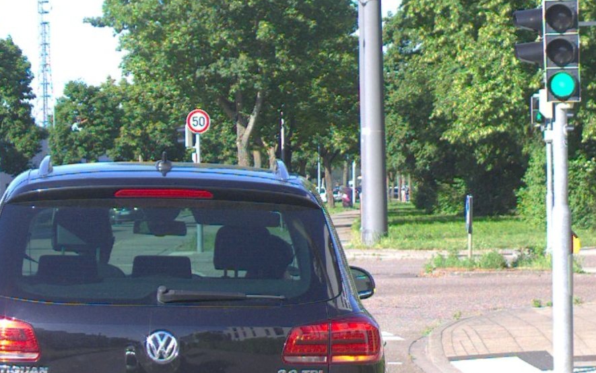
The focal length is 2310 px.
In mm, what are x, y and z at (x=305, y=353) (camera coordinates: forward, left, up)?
(8007, -25, -572)

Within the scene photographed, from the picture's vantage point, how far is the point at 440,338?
23426 mm

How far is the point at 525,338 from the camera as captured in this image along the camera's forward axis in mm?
21796

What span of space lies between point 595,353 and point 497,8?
1159 inches

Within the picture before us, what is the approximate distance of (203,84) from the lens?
234 feet

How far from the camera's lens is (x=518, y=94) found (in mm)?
48078

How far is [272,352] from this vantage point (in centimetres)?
799

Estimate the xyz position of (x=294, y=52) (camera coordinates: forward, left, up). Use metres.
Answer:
(66.91, 0.10, 3.83)

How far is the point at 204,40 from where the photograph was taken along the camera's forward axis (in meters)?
66.2

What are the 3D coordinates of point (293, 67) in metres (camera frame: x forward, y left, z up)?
(68.14, 0.13, 3.49)

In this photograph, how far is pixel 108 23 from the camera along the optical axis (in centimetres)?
6898

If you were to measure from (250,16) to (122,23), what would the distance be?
4.80 metres

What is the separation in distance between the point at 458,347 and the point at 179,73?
47952 mm

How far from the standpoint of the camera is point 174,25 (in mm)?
66074

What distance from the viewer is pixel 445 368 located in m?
20.2
